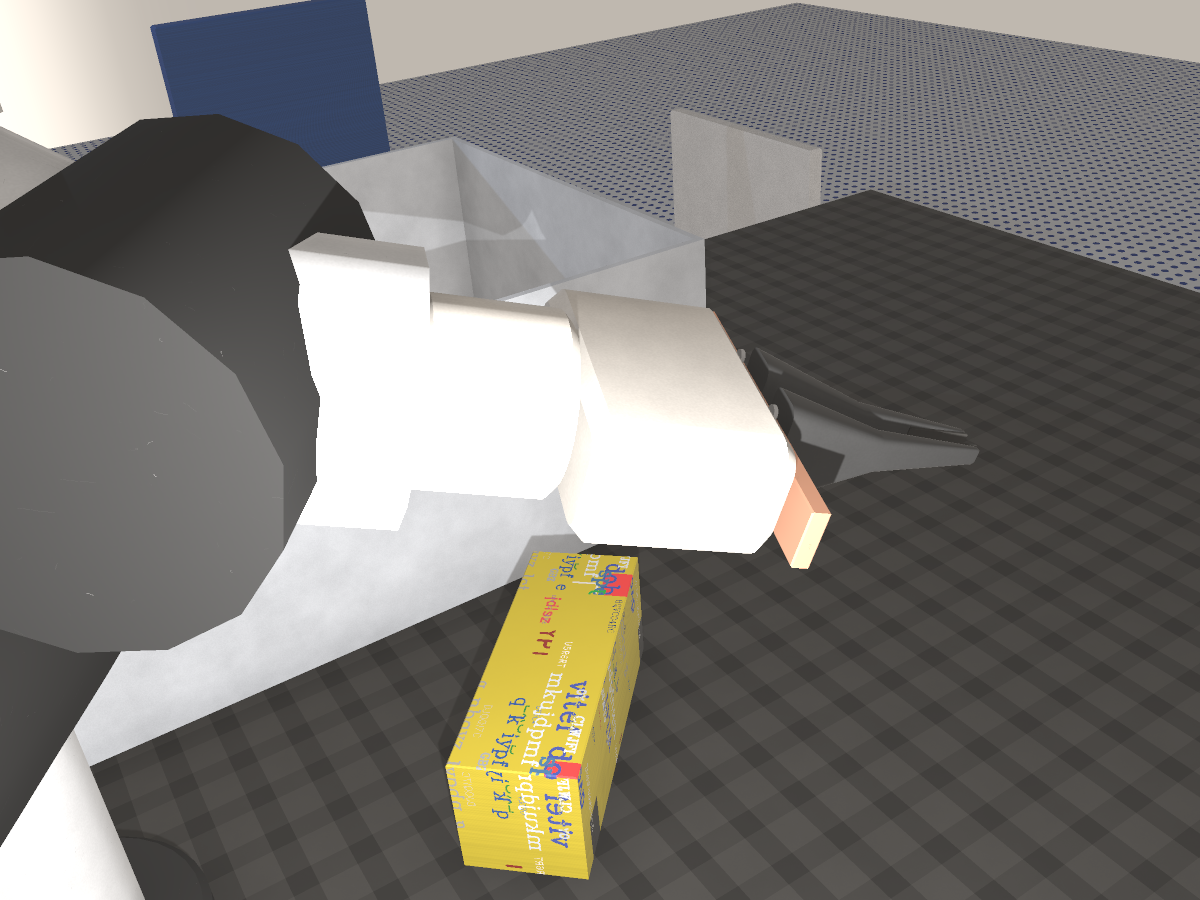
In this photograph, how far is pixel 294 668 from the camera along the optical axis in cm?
76.0

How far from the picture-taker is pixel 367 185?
1070mm

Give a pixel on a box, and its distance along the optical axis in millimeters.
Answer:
(549, 717), 603 millimeters

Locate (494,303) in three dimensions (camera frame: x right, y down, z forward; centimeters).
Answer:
(-3.1, -4.2, 32.5)

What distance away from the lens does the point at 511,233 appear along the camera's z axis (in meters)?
1.058

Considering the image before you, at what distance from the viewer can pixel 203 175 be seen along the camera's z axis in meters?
0.295

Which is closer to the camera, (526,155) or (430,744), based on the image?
(430,744)

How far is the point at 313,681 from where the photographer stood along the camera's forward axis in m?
0.757

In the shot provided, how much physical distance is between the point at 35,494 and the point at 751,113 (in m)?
4.382

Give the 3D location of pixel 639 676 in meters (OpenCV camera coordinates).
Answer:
(0.026, 0.149, 0.739)

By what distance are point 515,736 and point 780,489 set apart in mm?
326

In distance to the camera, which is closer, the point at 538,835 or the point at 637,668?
the point at 538,835

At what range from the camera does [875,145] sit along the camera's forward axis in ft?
12.767

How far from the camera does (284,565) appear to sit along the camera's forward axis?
724 millimetres

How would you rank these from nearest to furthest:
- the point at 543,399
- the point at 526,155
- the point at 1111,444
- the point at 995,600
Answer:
1. the point at 543,399
2. the point at 995,600
3. the point at 1111,444
4. the point at 526,155

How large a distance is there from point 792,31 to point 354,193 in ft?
16.929

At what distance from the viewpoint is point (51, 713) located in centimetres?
45.2

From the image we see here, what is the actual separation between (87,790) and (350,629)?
0.277 meters
